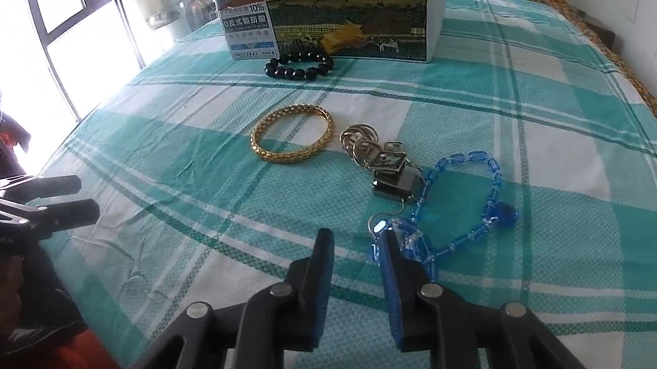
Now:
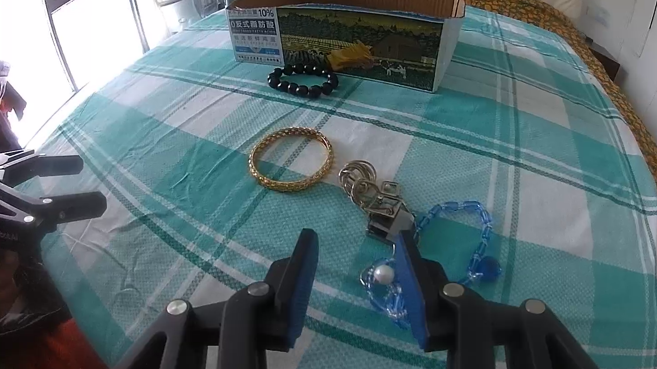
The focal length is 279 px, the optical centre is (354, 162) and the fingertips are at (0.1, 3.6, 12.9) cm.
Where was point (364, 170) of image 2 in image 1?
[365, 132]
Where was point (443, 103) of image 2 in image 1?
[439, 71]
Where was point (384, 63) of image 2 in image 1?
[376, 40]
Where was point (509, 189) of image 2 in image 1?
[514, 139]
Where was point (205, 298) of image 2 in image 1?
[211, 274]
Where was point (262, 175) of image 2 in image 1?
[264, 150]
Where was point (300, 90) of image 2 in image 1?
[297, 74]
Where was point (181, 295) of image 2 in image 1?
[187, 275]
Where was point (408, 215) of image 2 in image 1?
[414, 170]
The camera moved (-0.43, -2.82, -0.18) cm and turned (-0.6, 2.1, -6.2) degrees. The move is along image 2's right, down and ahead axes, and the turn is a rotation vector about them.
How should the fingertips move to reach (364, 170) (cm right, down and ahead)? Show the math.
Match in image 1: (365, 132)
Lens distortion: small
Corrected for the turn = (365, 132) rotated by (0.6, -2.1, 6.2) degrees = (358, 130)
Shift in y = 130 - 170 = -40 px
Pixels from centre = 130 - 162 = -32 px
Depth = (focal length * move down - pixels from centre * move ahead) / shift = (279 * (-2.82) - (-32) * (-0.18)) / (-40) = (-786.78 - 5.76) / (-40) = -792.54 / (-40) = 19.8 cm
Right of the camera = (x - centre x) * depth / focal length = (364 - 354) * 19.8 / 279 = 0.7 cm
Down from the camera = (y - centre y) * depth / focal length = (170 - 162) * 19.8 / 279 = 0.6 cm
From the fingertips = (right, down, depth) - fingertips = (0.7, 0.6, 19.8) - (0.1, 3.6, 12.9) = (0.6, -3.0, 6.9) cm
Between the fingers? no
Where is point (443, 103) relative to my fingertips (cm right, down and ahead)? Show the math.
Match in image 1: (439, 71)
Lens distortion: too large to triangulate
Depth by eye ~ 27.5 cm
Right of the camera ~ 9.3 cm
Down from the camera ~ -6.1 cm
From the fingertips = (right, down, depth) - fingertips = (9.3, -6.1, 27.5) - (0.1, 3.6, 12.9) = (9.2, -9.7, 14.6) cm
Between the fingers? no
